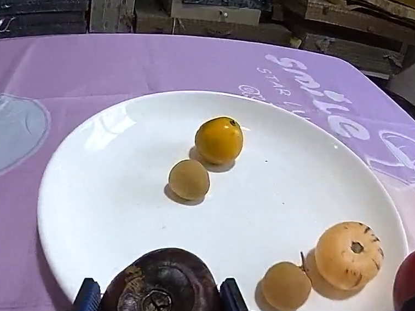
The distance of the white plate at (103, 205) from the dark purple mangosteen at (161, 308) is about 0.130 m.
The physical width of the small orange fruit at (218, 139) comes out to 0.039 m.
